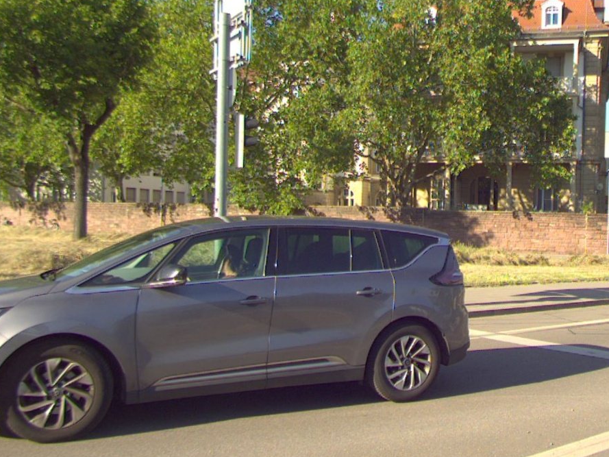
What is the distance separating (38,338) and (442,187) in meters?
45.6

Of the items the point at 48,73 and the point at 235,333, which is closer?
the point at 235,333

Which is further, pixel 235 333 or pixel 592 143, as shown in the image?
pixel 592 143

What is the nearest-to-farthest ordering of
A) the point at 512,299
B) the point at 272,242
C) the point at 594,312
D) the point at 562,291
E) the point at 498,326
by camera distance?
the point at 272,242 → the point at 498,326 → the point at 594,312 → the point at 512,299 → the point at 562,291

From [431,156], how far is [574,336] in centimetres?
3980

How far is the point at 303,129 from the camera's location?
4341cm

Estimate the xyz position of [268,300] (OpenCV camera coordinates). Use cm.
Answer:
(-28, 57, 573)

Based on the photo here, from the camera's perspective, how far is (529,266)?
2132 centimetres

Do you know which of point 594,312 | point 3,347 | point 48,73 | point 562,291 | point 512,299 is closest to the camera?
point 3,347

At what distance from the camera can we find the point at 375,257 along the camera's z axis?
6089mm

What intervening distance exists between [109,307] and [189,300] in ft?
1.87

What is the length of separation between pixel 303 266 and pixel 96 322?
65.4 inches

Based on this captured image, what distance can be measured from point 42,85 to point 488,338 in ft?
66.1

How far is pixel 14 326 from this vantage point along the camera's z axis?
202 inches

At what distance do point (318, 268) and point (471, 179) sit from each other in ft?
153

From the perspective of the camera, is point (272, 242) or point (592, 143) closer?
point (272, 242)

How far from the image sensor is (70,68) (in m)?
24.9

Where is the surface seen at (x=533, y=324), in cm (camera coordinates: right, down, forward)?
(385, 156, 1100)

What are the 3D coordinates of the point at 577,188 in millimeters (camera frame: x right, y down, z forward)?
(19926, -2862, 47279)

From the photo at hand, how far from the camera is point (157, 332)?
17.8 ft

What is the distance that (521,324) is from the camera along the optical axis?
11.1m

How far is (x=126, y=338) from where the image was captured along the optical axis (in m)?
5.33

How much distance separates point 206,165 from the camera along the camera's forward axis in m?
44.8
